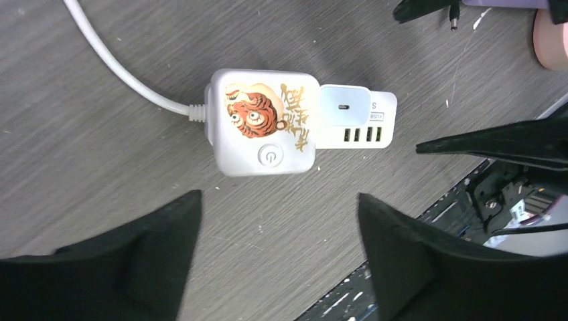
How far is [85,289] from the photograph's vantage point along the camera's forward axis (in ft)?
0.202

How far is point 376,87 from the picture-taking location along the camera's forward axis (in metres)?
0.273

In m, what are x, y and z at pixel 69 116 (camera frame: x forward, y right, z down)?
(0.201, -0.150, -0.032)

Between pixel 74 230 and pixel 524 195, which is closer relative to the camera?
pixel 74 230

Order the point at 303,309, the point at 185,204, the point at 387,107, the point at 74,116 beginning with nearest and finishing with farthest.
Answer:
the point at 185,204 < the point at 74,116 < the point at 387,107 < the point at 303,309

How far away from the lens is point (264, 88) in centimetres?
14.7

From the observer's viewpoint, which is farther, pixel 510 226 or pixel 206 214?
pixel 510 226

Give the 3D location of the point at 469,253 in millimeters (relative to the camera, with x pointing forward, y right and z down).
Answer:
(67, 44, 21)

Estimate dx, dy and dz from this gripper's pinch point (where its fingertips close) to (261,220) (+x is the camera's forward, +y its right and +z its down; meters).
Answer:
(0.119, -0.018, 0.036)

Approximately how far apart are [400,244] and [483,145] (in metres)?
0.093

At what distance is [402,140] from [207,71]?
201 mm

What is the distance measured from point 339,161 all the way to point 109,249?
23.0 centimetres

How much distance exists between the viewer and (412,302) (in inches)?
3.39

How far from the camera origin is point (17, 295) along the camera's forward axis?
0.164ft

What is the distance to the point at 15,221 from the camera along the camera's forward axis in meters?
0.205

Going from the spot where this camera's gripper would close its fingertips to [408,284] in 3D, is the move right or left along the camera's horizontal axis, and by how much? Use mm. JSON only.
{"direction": "right", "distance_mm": 41}

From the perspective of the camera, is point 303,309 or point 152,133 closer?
point 152,133

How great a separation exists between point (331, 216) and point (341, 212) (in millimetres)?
12

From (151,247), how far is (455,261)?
0.280ft

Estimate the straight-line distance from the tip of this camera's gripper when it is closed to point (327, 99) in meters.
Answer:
0.071

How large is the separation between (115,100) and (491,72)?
0.370 meters

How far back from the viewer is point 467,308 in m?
0.063

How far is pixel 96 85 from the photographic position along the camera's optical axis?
201 mm

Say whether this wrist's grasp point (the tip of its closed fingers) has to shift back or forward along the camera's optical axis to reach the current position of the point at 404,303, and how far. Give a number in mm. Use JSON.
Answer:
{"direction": "back", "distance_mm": 58}

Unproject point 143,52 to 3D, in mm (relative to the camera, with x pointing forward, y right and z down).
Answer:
(206, -100, -79)

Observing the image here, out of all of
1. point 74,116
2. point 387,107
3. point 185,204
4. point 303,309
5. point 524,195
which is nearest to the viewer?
point 185,204

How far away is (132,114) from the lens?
0.213m
